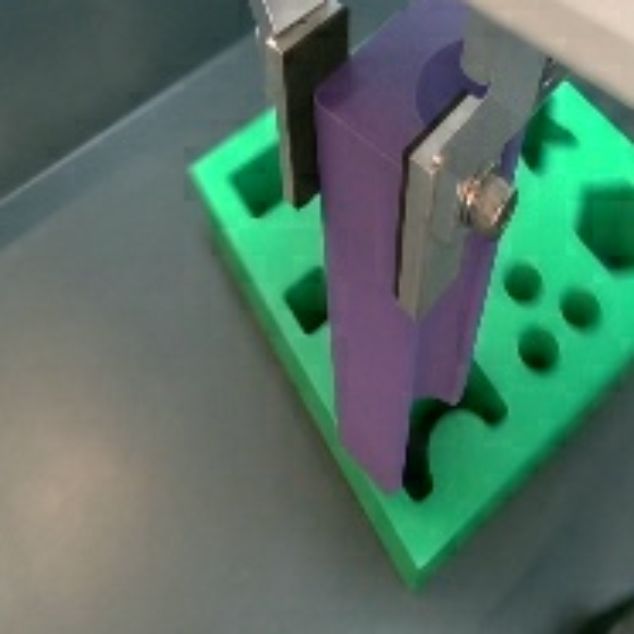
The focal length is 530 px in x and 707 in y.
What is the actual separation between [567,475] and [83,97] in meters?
0.39

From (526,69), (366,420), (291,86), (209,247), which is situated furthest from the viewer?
(209,247)

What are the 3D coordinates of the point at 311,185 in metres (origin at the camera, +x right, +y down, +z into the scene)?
(-0.001, -0.027, 0.145)

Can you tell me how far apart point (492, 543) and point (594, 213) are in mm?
166

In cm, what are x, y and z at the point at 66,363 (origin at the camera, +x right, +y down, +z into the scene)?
(-16.2, 2.3, 34.9)

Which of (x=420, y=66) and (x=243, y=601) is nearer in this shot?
(x=420, y=66)

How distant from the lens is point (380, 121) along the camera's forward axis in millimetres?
125

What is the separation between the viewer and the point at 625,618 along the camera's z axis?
0.20m

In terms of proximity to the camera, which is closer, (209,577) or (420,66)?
(420,66)

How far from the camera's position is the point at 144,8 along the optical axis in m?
0.41

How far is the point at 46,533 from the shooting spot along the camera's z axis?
305mm

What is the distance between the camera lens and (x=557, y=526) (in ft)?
0.93

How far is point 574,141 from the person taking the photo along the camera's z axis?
1.074 feet

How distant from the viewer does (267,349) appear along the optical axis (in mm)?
341

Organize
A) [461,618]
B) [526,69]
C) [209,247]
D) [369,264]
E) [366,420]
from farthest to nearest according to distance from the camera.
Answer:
[209,247], [461,618], [366,420], [369,264], [526,69]

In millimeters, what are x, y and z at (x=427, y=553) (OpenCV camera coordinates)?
(50, 81, 238)

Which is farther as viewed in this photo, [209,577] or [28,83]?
[28,83]

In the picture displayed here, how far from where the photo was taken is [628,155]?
318 mm

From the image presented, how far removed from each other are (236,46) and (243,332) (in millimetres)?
212

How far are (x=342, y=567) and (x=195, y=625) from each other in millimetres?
81

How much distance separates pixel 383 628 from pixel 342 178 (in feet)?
0.66

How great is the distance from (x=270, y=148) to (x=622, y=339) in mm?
224

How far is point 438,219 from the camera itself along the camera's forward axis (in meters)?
0.11
